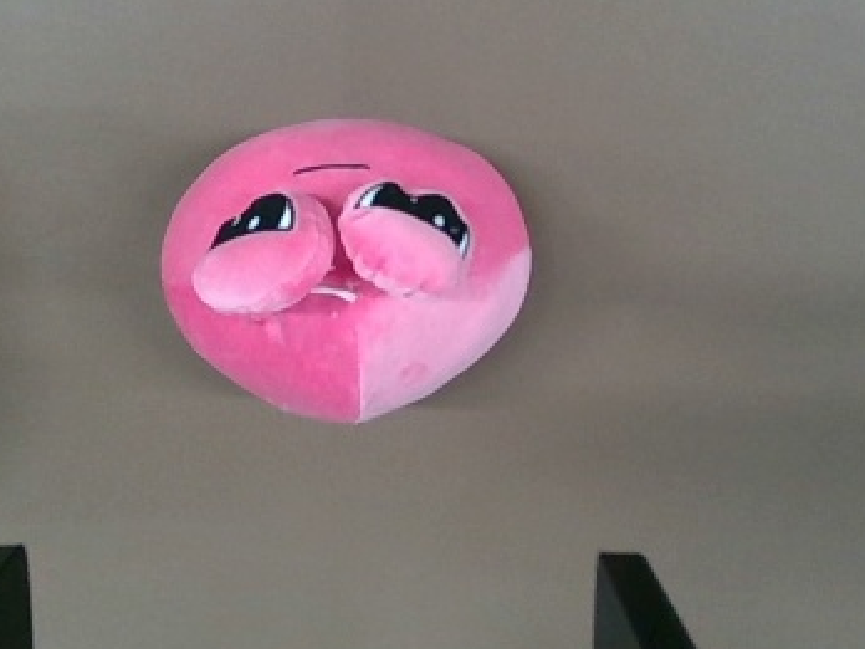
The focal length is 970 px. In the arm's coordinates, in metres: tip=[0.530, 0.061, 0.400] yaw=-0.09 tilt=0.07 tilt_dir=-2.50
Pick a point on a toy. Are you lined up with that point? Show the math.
Toy: at (344, 262)
Spot straight below the gripper: (382, 290)
Gap right in the picture ≈ -0.017 m
Gap up in the picture ≈ 0.007 m
Picture right, in the arm's axes = (cos(yaw), sin(yaw)) = (cos(-0.09), sin(-0.09)) = (0.996, -0.090)
Picture up, in the arm's axes = (-sin(yaw), cos(yaw)) = (0.090, 0.996)
Move = gap right * picture right + gap up * picture up = -0.017 * (0.996, -0.090) + 0.007 * (0.090, 0.996) = (-0.016, 0.009) m
Target = tip + move = (0.530, 0.061) + (-0.016, 0.009) = (0.514, 0.070) m
Distance to move = sqrt((-0.016)^2 + 0.009^2) = 0.018 m
Lined up (within 0.02 m)? 0.018 < 0.02, so yes
